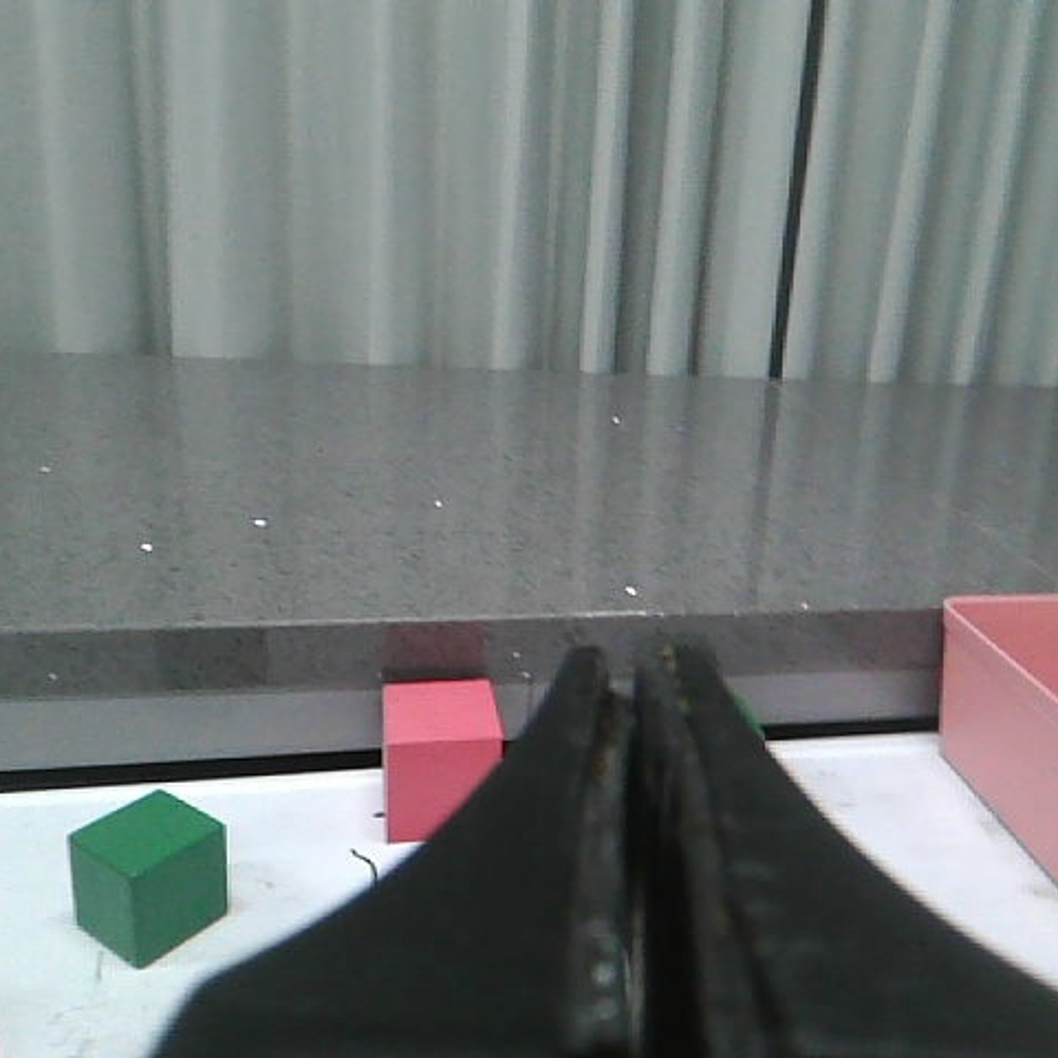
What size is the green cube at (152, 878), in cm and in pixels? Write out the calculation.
Physical span ≈ 6.6 cm
Edge pixels: (118, 809), (183, 939)
Span in the image = √((183 − 118)² + (939 − 809)²) = 145 px
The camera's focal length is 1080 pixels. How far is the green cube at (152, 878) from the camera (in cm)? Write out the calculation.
Depth = focal length × physical span / span in the image = 1080 × 6.6 / 145 = 49.2 cm
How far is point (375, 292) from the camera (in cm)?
116.5
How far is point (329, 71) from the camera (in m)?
1.10
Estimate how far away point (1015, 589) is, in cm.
73.9
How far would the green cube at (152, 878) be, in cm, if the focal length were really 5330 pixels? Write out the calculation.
Depth = focal length × physical span / span in the image = 5330 × 6.6 / 145 = 242.6 cm
